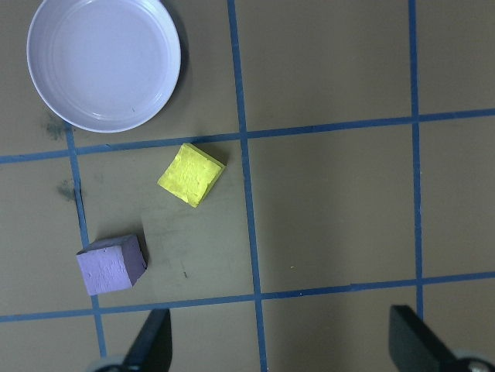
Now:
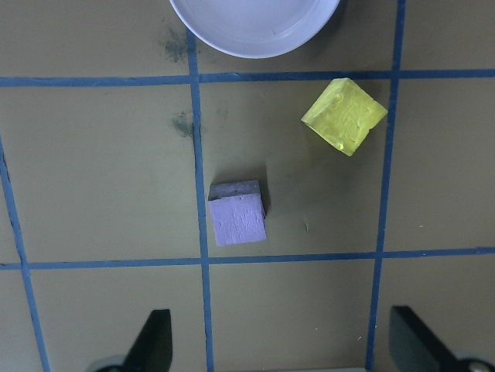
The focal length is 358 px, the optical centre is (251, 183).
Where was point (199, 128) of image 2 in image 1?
[80, 192]
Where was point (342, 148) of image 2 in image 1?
[187, 201]
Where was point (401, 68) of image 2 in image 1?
[248, 130]
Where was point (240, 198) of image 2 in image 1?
[104, 250]
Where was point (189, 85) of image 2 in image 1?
[68, 157]
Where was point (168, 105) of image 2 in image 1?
[52, 174]
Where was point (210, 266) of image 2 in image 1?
[102, 316]
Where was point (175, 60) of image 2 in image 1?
[55, 138]
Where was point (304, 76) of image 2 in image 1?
[165, 142]
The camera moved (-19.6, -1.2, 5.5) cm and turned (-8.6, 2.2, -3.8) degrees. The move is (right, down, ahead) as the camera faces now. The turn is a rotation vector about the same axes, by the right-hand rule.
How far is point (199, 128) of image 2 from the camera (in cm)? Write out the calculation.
In image 1: (80, 192)
Lens distortion: small
Corrected for the turn = (80, 192) rotated by (8.6, -2.2, 3.8) degrees = (63, 125)
Disparity in x = 63 - 199 = -136 px
Pixels from centre = 63 - 251 = -188 px
Depth = (focal length * move right - pixels from centre * move ahead) / disparity = (358 * (-19.6) - (-188) * 5.5) / (-136) = (-7016.8 - (-1034)) / (-136) = -5982.8 / (-136) = 44.0 cm
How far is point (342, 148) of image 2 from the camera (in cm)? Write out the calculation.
In image 1: (187, 201)
Lens distortion: small
Corrected for the turn = (187, 201) rotated by (8.6, -2.2, 3.8) degrees = (173, 142)
Disparity in x = 173 - 342 = -169 px
Pixels from centre = 173 - 251 = -78 px
Depth = (focal length * move right - pixels from centre * move ahead) / disparity = (358 * (-19.6) - (-78) * 5.5) / (-169) = (-7016.8 - (-429)) / (-169) = -6587.8 / (-169) = 39.0 cm
